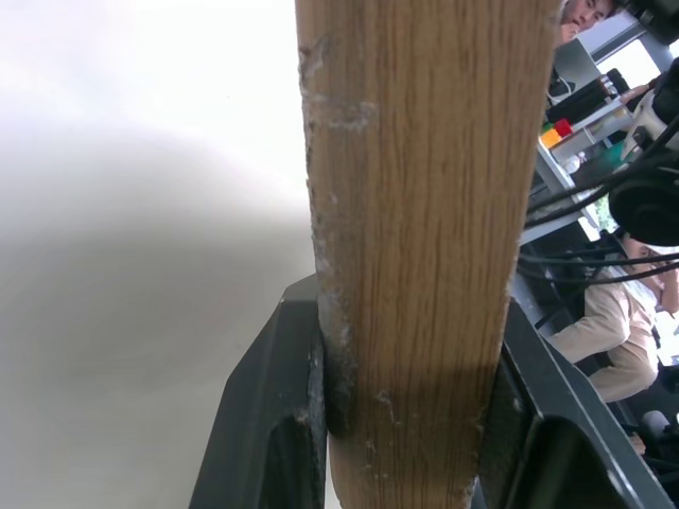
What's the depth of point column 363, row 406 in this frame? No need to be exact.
64 mm.

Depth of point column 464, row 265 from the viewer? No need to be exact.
56 mm.

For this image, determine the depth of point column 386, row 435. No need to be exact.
67 mm.

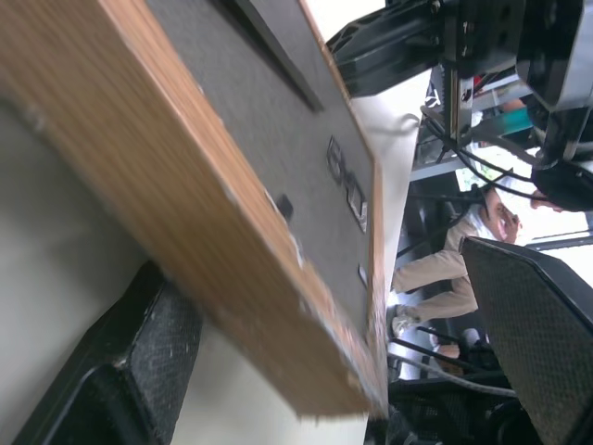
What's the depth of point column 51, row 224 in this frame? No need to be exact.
71 mm.

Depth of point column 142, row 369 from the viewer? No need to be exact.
60 mm.

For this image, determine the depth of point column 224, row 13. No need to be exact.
93 mm.

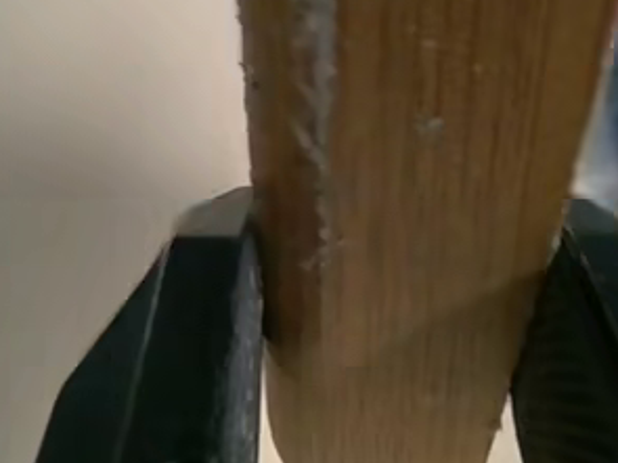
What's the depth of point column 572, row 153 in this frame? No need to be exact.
66 mm.

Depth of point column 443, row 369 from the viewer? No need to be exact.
84 mm.

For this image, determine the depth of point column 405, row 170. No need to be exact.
67 mm.

